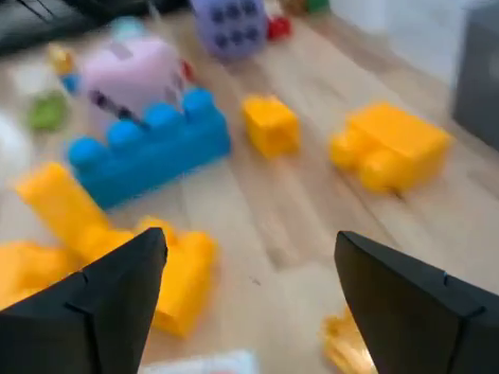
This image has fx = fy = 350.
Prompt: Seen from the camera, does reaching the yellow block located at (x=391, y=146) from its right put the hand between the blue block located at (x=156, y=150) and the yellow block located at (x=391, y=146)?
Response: no

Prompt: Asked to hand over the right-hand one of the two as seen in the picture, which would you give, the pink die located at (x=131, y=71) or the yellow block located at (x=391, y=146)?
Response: the yellow block

